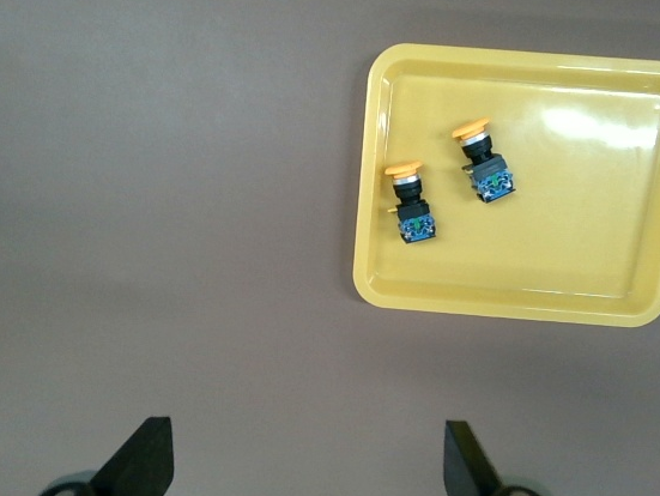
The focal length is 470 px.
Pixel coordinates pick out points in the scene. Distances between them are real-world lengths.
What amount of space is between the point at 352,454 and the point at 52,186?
1.532 ft

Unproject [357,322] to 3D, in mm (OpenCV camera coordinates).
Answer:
(32, 86, 526)

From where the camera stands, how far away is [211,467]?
57.5cm

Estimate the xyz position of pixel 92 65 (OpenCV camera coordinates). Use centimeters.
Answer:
(-24.9, -19.2, 49.6)

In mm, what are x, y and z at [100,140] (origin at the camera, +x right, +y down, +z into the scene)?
(-249, -116, 510)

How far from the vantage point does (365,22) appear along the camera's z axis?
18.45 inches

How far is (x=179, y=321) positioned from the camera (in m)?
0.542

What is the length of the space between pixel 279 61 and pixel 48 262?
0.349 m

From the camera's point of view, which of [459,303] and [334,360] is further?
[334,360]

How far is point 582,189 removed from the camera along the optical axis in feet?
1.583

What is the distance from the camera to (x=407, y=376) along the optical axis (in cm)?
53.4

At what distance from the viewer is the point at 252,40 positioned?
480 mm

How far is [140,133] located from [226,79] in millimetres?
111

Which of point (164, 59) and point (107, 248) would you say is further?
point (107, 248)

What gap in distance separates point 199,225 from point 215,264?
46 mm

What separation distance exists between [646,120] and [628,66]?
6.4cm

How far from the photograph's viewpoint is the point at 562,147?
0.477 m

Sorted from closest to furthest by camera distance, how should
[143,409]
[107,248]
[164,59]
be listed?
1. [164,59]
2. [107,248]
3. [143,409]

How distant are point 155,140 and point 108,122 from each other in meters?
0.054

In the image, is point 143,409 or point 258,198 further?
point 143,409

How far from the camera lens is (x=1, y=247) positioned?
541mm

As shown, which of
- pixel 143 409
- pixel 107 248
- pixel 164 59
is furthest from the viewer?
pixel 143 409

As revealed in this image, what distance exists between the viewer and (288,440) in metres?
0.560
